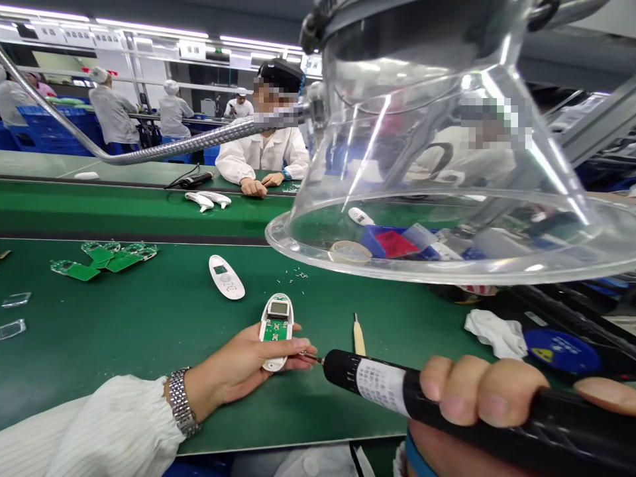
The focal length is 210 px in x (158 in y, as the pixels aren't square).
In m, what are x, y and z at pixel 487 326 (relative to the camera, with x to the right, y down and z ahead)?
(0.240, 0.175, 0.395)

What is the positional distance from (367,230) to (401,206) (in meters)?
0.493

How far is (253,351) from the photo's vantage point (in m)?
0.194

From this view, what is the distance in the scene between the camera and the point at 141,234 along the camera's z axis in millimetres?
355

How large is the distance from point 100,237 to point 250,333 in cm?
38.5

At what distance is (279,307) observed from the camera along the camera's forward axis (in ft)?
0.887

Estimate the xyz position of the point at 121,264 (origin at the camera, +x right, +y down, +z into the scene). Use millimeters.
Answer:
(-327, 59, 274)

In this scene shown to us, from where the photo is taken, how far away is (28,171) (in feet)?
1.469

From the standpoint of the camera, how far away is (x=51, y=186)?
37.9 cm

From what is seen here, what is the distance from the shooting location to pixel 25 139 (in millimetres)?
1653

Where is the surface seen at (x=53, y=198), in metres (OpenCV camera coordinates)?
(-0.652, -0.136, 0.355)

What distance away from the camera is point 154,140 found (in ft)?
9.511

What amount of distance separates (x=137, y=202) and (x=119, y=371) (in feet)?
1.756

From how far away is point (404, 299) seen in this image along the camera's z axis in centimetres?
42.3

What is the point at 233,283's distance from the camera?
1.068 ft
